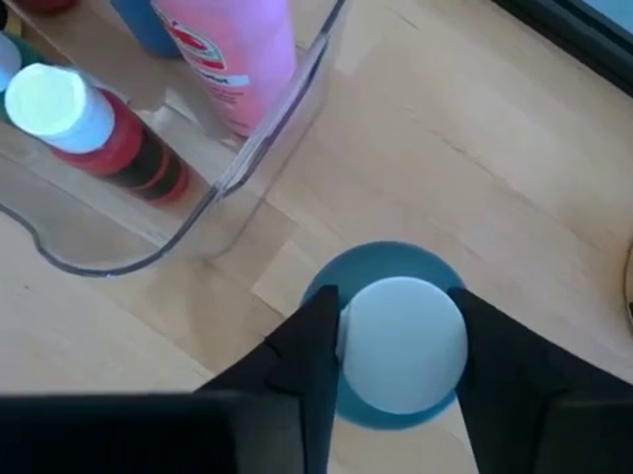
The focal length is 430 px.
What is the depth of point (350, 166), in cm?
25.6
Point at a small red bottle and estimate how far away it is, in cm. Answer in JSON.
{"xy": [73, 113], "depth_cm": 14.5}
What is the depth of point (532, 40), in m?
0.28
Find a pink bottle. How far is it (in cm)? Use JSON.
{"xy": [231, 33], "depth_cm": 14.4}
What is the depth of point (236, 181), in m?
0.15
